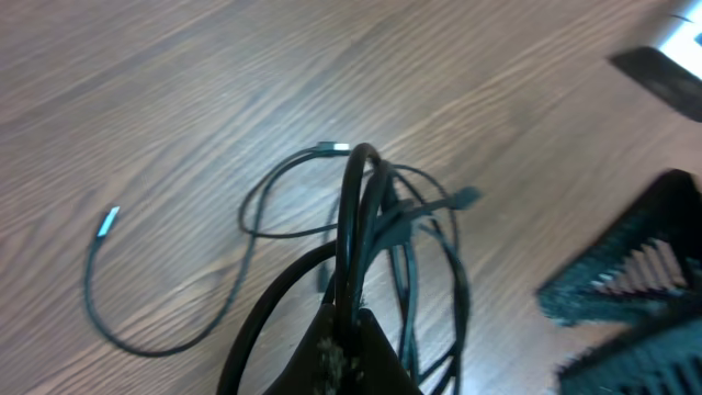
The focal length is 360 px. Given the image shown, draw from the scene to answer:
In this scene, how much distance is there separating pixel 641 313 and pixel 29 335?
1.439 ft

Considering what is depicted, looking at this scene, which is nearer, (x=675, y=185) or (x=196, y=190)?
(x=675, y=185)

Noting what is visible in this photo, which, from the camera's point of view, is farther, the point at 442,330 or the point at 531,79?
the point at 531,79

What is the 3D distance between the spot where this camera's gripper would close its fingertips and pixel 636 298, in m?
0.132

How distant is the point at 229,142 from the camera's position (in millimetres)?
356

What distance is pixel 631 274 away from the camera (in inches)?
5.82

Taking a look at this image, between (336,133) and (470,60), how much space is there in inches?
7.26

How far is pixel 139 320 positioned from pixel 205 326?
0.058m

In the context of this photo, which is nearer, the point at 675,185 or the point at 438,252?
the point at 675,185

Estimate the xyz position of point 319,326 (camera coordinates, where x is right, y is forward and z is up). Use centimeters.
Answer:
(-0.7, 7.9, -2.9)

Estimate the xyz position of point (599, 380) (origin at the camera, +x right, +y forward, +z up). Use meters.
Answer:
(0.075, 0.106, -0.055)

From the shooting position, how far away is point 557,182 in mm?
421

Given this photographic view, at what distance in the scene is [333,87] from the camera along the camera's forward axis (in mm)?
381

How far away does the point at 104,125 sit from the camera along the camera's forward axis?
33.6 centimetres

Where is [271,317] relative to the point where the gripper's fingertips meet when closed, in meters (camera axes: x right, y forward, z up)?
(-0.078, 0.251, -0.083)

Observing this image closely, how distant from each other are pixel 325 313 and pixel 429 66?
14.82 inches

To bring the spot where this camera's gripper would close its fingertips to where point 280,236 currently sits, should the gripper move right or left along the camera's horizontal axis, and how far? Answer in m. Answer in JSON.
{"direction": "left", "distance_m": 0.071}

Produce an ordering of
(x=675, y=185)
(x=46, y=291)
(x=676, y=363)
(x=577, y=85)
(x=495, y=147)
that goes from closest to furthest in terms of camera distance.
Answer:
(x=676, y=363) < (x=675, y=185) < (x=46, y=291) < (x=495, y=147) < (x=577, y=85)

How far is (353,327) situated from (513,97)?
0.418 metres

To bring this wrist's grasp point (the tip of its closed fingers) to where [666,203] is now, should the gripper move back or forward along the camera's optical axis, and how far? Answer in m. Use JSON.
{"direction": "forward", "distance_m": 0.044}

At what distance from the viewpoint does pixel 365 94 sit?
1.271ft

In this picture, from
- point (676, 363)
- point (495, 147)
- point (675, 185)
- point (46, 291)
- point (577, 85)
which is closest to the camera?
point (676, 363)

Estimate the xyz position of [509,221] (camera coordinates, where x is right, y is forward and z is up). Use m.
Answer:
(0.179, 0.404, -0.026)

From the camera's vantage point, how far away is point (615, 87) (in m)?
0.451

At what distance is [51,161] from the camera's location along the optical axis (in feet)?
1.064

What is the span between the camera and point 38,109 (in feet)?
1.072

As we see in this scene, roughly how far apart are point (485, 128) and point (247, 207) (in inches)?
10.96
